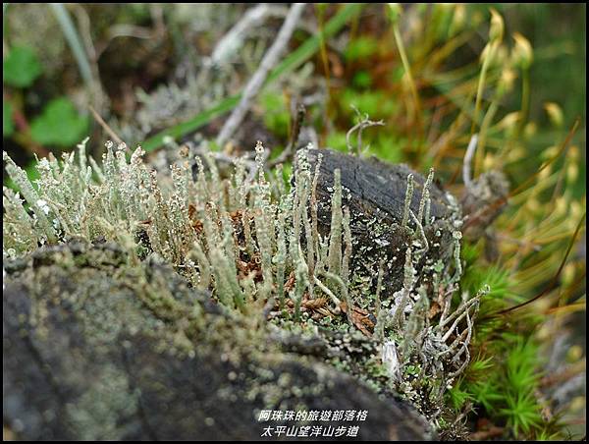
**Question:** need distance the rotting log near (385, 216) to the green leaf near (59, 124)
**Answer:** 17.0 centimeters

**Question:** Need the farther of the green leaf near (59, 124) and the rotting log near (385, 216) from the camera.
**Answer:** the green leaf

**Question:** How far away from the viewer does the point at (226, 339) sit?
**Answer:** 20.4 centimeters

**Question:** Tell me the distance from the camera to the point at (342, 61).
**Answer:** 37.4 centimeters

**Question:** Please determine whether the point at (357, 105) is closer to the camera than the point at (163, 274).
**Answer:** no

